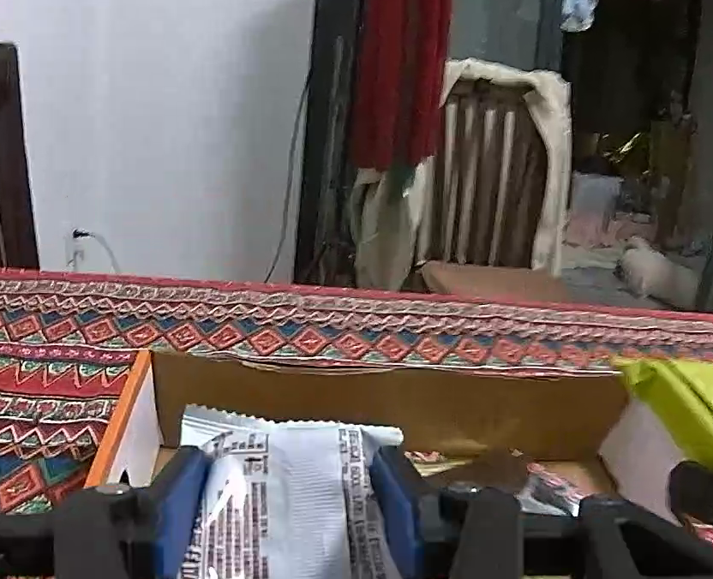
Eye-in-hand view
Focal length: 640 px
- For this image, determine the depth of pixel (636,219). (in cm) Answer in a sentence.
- The estimated depth of pixel (636,219) from the camera is 377.4 centimetres.
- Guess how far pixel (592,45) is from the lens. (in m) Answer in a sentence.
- Pixel (592,45) lies at roughly 3.424 metres from the camera.
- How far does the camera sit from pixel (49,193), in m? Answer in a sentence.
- From where the picture was taken, pixel (49,193) is about 1.351 metres away.
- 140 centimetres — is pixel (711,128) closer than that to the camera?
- No
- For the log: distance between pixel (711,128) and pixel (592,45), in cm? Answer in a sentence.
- From pixel (711,128) to pixel (592,45) it is 88.7 centimetres.
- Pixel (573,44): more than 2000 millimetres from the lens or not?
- Yes
